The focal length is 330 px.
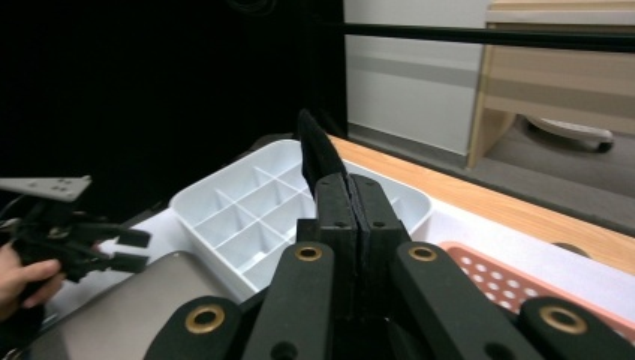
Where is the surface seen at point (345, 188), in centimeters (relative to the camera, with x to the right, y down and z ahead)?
(0.9, 0.3, 10.8)

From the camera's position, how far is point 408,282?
64 mm

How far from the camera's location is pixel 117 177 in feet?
3.520

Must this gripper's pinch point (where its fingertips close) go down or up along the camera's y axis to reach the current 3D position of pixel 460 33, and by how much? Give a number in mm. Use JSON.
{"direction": "up", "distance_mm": 475}

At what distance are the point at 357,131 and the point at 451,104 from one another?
1.922 ft

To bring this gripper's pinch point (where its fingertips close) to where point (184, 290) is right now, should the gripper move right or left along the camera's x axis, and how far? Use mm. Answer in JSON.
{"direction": "left", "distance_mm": 183}

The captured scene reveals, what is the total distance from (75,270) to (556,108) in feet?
5.044

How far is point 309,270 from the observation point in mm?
65

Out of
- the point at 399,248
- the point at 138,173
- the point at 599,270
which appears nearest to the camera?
the point at 399,248

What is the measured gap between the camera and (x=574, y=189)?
4.469ft

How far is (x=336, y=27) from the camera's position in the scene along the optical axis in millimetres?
1370

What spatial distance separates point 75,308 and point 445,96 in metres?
1.505

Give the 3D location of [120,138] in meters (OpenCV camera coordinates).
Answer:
(-0.628, -0.131, 1.037)

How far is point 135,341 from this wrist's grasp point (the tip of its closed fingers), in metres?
0.390

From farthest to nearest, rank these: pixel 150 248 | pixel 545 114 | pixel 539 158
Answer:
1. pixel 539 158
2. pixel 545 114
3. pixel 150 248

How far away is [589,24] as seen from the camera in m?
1.028

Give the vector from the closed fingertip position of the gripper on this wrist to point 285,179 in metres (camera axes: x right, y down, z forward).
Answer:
(-0.061, -0.007, 0.426)

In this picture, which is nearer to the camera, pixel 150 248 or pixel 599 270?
pixel 599 270

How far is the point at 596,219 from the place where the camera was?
1.210 m

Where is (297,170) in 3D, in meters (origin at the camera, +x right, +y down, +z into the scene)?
(-0.033, -0.016, 0.557)

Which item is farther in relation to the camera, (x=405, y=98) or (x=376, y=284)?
(x=405, y=98)

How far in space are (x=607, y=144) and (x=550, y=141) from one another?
22.3cm

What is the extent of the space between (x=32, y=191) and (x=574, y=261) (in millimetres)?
628

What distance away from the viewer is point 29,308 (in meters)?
0.377

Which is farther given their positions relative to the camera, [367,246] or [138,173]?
[138,173]

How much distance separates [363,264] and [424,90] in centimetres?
161.0

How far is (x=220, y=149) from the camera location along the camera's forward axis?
134.0 centimetres
